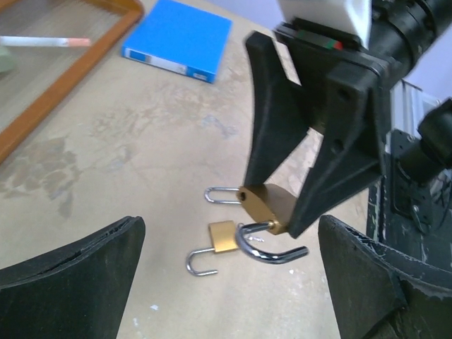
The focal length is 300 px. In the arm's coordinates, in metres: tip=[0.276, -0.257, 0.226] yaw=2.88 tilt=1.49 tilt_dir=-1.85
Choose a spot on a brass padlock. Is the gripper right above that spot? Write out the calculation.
Brass padlock: at (222, 229)
Where the gripper would land: (187, 318)
Gap right in the picture ≈ 0.031 m
Gap up in the picture ≈ 0.101 m
Picture right, in the arm's axes = (cos(yaw), sin(yaw)) = (cos(2.88), sin(2.88)) = (-0.966, 0.259)
Picture up, in the arm's axes = (-sin(yaw), cos(yaw)) = (-0.259, -0.966)
Move = gap right × picture right + gap up × picture up = 0.031 × (-0.966, 0.259) + 0.101 × (-0.259, -0.966) = (-0.056, -0.090) m
Goal = tip + move = (0.276, -0.257) + (-0.056, -0.090) = (0.220, -0.347) m
Distance to move = √((-0.056)² + (-0.090)²) = 0.106 m
Lined up (within 0.02 m)? 0.106 ≥ 0.02, so no
